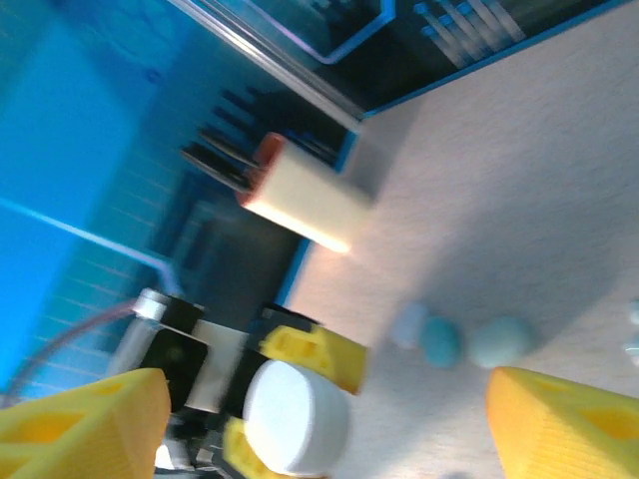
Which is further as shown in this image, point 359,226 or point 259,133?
point 259,133

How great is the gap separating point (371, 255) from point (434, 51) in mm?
376

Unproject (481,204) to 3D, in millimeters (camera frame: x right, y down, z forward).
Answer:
(206, -51, 499)

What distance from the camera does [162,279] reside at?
30.23 inches

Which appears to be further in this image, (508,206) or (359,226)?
(359,226)

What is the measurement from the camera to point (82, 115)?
0.697m

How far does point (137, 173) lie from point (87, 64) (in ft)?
0.682

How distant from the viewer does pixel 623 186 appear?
36.2cm

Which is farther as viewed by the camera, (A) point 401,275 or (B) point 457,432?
(A) point 401,275

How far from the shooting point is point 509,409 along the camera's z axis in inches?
3.26

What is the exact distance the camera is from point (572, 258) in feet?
1.220

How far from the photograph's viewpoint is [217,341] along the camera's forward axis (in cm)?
24.0

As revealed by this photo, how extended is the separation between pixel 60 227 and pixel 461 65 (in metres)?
0.762

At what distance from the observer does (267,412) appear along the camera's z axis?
0.572ft

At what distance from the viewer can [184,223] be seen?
0.786m

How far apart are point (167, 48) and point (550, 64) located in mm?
677

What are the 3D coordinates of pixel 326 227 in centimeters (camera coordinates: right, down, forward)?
(1.1, -2.9, 68.9)

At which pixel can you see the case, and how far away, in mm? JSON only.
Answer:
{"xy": [297, 416], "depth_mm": 157}
